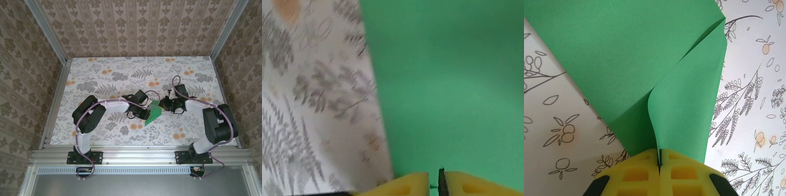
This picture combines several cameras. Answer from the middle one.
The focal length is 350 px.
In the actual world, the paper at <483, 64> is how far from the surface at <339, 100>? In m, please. I get 0.111 metres.
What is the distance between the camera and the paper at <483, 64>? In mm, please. Roughly 118 millimetres.
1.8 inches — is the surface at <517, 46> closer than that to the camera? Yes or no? No.
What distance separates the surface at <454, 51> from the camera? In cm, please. It's about 12.7 centimetres away.
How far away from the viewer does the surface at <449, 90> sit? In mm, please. Approximately 135 millimetres.
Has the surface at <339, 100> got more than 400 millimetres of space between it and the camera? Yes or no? No.
